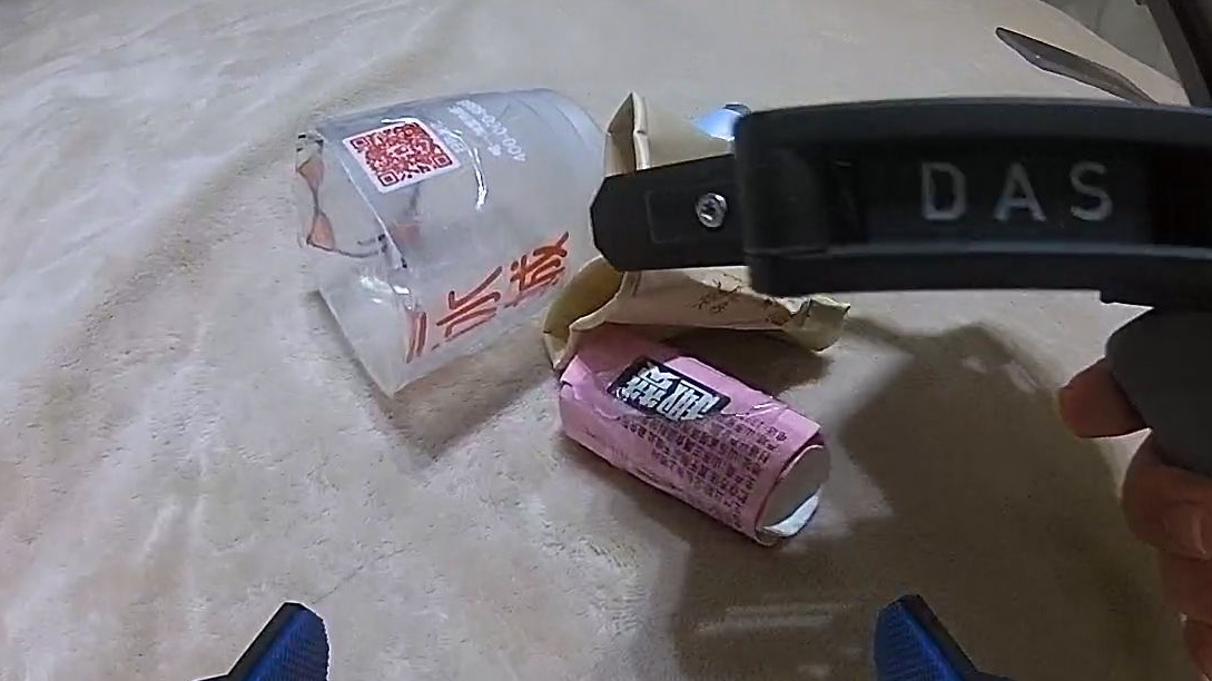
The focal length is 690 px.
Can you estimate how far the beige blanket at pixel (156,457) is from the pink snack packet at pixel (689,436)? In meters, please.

0.141

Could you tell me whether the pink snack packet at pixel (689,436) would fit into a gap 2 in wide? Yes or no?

yes

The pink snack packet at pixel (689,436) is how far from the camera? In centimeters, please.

15.0

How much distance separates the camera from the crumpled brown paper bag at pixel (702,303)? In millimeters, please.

158

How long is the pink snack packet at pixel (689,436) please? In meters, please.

0.069

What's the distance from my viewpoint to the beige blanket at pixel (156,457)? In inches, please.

6.2

